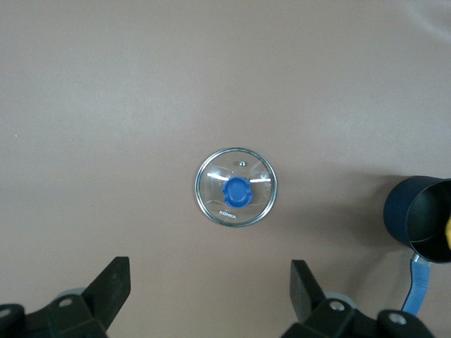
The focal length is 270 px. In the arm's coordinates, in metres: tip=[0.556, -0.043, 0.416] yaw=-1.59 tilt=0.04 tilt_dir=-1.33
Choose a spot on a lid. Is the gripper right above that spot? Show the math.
Lid: pixel (235, 181)
Spot straight below the gripper: (216, 185)
Gap right in the picture ~ 0.038 m
Gap up in the picture ~ 0.015 m
Picture right, in the arm's axes = (cos(yaw), sin(yaw)) = (cos(-1.59), sin(-1.59)) = (-0.019, -1.000)
Picture up, in the arm's axes = (-sin(yaw), cos(yaw)) = (1.000, -0.019)
Move = gap right * picture right + gap up * picture up = 0.038 * (-0.019, -1.000) + 0.015 * (1.000, -0.019) = (0.014, -0.038) m
Target = tip + move = (0.556, -0.043) + (0.014, -0.038) = (0.570, -0.081) m
Length of the move = sqrt(0.014**2 + (-0.038)**2) = 0.040 m
Lined up (within 0.02 m)? 0.040 >= 0.02, so no
